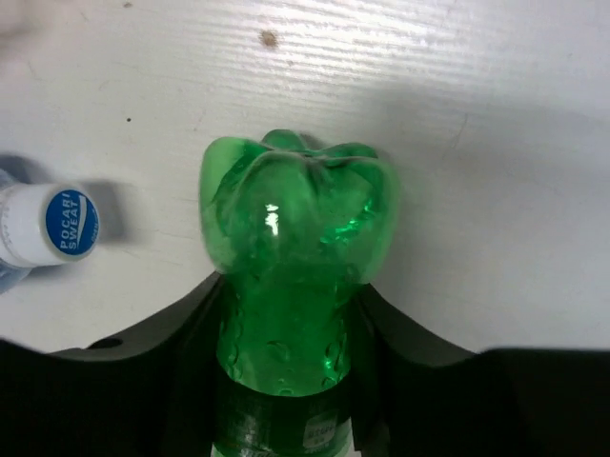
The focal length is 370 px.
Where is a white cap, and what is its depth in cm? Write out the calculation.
Position in the image: (50, 221)
Endpoints: (49, 184), (49, 265)
Apparent size = 265 − 184 = 81 px
Real size ≈ 2.9 cm
Depth = focal length × real size ÷ apparent size = 370 × 2.9 ÷ 81 = 13.2 cm
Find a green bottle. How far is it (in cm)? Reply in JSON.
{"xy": [299, 218], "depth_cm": 10.1}
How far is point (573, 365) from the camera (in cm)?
3.3
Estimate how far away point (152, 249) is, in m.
0.17
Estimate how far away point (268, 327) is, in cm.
10.8
